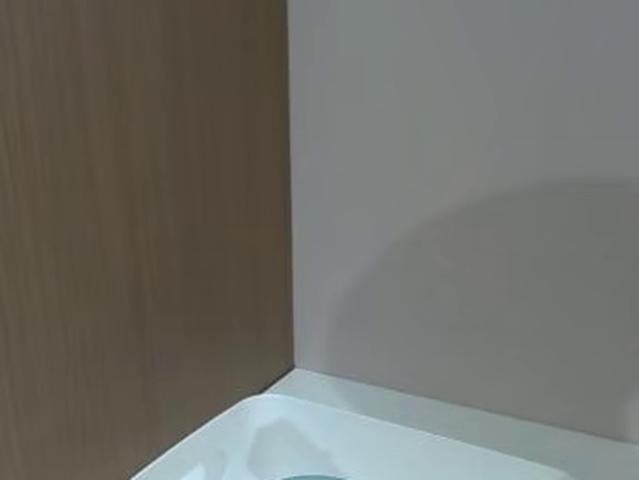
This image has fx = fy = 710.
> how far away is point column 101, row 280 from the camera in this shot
Roughly 23.9 in
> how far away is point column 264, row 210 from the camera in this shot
Roughly 32.7 in
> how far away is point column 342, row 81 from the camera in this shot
Roughly 31.8 in
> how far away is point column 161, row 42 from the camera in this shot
Roughly 25.2 in
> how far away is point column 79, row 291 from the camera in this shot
Roughly 23.1 in
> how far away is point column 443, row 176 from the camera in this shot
Roughly 31.0 in
